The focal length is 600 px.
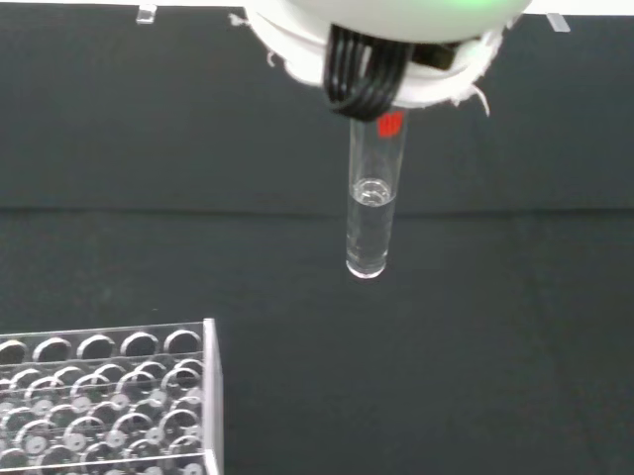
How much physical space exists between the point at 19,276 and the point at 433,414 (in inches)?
12.76

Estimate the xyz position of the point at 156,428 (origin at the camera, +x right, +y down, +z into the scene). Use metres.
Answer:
(-0.106, 0.124, 0.394)

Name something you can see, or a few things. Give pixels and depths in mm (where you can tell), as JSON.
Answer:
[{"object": "tube", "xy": [370, 208]}, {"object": "rack", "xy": [104, 401], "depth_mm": 404}]

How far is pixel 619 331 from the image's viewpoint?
46.7 centimetres

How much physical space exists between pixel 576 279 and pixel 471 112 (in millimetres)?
223

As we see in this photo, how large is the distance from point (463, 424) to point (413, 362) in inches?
2.10

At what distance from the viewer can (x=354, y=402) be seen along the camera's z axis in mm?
414

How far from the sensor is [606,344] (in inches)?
18.03

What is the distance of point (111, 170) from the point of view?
54.8 cm

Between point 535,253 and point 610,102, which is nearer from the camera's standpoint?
point 535,253

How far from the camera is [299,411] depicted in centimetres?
40.7

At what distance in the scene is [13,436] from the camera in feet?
1.261

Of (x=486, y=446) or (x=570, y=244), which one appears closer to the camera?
(x=486, y=446)

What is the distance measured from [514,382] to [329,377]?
13.1 cm

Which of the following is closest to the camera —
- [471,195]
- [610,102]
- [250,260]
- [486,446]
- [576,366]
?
[486,446]

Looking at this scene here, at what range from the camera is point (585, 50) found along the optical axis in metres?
0.731

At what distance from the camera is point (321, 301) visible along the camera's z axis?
46.7 centimetres

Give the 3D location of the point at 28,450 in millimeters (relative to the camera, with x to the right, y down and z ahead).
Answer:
(-181, 132, 379)
